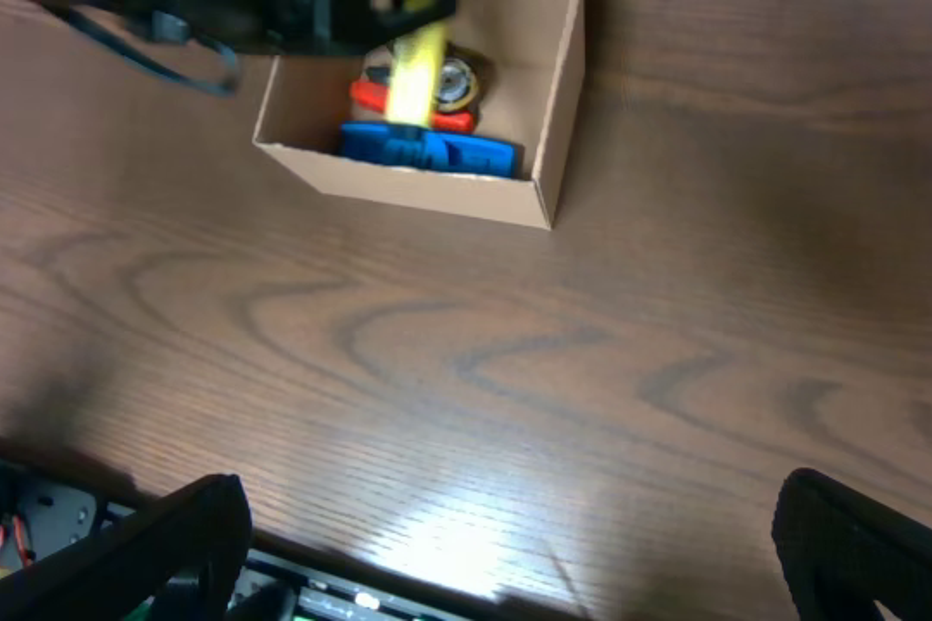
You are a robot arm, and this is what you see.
Operator: Determine the vertical component, in the gripper camera image, of the blue case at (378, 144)'s offset from the gripper's pointing line.
Robot: up 7 mm
Operator: the move, not forward, that aims the claw at the box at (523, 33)?
Robot: right 11 mm; up 86 mm
Operator: Does the blue case lie on the left-hand or right-hand side of the gripper?
Robot: left
Operator: What forward distance along the approach axis separates the fingertips from the box?
Robot: 427 mm
